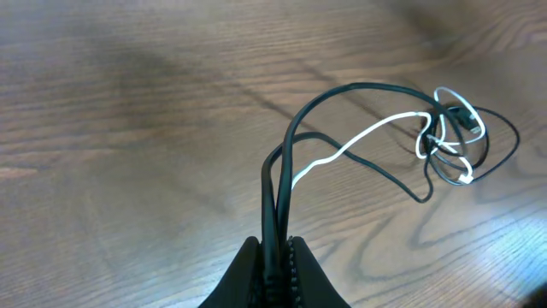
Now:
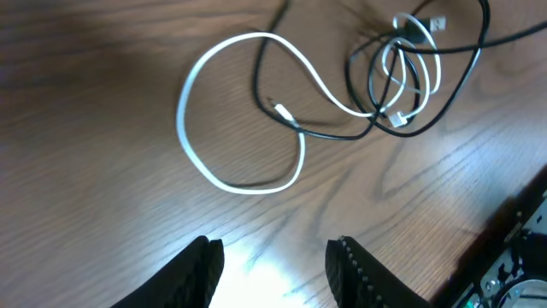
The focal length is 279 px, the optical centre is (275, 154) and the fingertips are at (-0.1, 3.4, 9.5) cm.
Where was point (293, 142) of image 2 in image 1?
[346, 187]
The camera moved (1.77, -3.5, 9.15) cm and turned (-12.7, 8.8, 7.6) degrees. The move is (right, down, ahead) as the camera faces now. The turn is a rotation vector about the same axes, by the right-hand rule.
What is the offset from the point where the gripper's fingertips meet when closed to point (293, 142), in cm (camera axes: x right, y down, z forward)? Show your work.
In image 1: (346, 187)
Lens distortion: small
Without the rotation = (346, 187) rotated by (12.7, -8.8, -7.6) degrees = (301, 118)
Shift in y = 118 − 142 = -24 px
Pixels from centre = 118 − 154 = -36 px
Depth = (focal length × move down − pixels from centre × move ahead) / shift = (279 × (-3.5) − (-36) × 9.15) / (-24) = (-976.5 − (-329.4)) / (-24) = -647.1 / (-24) = 27.0 cm
Right of the camera = (x − centre x) × depth / focal length = (293 − 275) × 27.0 / 279 = 1.7 cm
Down from the camera = (y − centre y) × depth / focal length = (142 − 154) × 27.0 / 279 = -1.2 cm
From the fingertips = (right, down, depth) − fingertips = (1.7, -1.2, 27.0) − (-0.1, 3.4, 9.5) = (1.8, -4.6, 17.5) cm
Would the fingertips close on that exact spot? no
